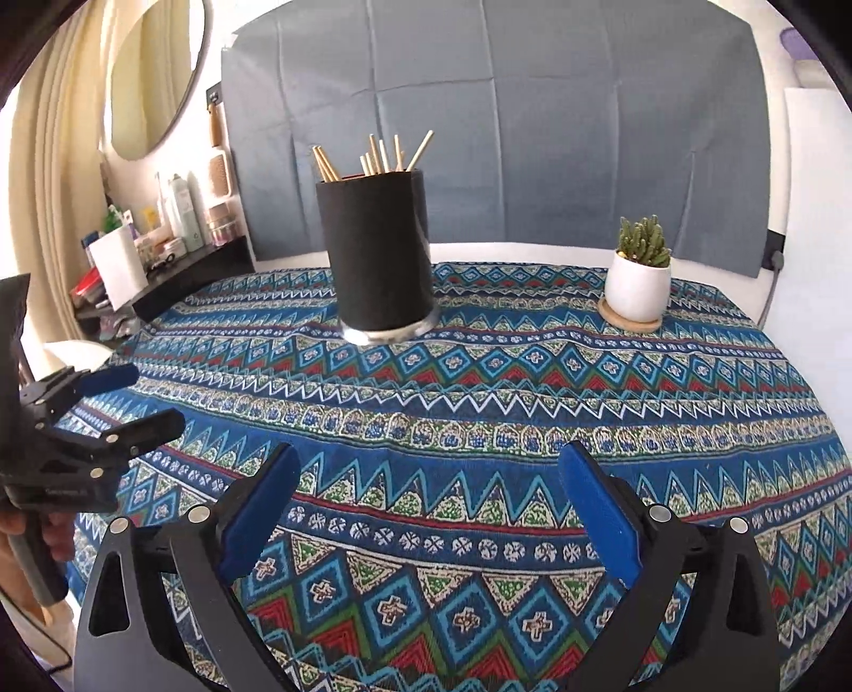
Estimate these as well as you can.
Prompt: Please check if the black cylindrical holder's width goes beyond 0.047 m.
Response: yes

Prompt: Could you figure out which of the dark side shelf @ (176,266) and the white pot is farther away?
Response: the dark side shelf

